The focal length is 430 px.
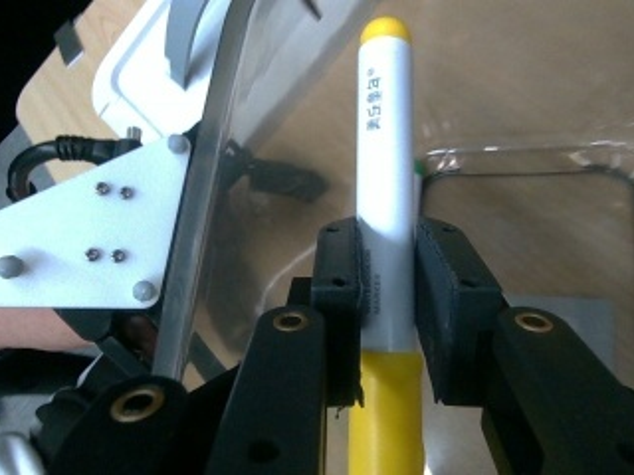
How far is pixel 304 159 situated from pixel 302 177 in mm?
12

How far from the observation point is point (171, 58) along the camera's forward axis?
0.996ft

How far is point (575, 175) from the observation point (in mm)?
196

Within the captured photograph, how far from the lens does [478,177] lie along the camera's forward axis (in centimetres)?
21.5

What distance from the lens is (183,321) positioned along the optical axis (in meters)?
0.103

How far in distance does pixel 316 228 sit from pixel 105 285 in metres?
0.131

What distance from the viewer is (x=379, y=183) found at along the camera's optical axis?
10.7 centimetres

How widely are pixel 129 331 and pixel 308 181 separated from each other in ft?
0.416

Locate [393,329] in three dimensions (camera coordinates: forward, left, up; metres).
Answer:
(0.092, -0.017, -0.020)

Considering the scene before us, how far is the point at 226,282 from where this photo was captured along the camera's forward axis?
0.268 m

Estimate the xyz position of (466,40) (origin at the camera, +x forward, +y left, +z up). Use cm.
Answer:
(23.4, -8.4, 11.0)

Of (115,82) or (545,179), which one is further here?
(115,82)

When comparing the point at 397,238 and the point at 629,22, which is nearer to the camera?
the point at 397,238

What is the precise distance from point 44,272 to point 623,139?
0.783 feet

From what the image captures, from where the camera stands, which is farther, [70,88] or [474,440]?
[70,88]

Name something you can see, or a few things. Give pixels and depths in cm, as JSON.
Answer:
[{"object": "yellow marker", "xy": [385, 179], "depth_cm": 10.7}]

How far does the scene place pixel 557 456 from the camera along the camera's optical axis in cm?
4.8

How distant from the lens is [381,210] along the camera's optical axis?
0.338 feet
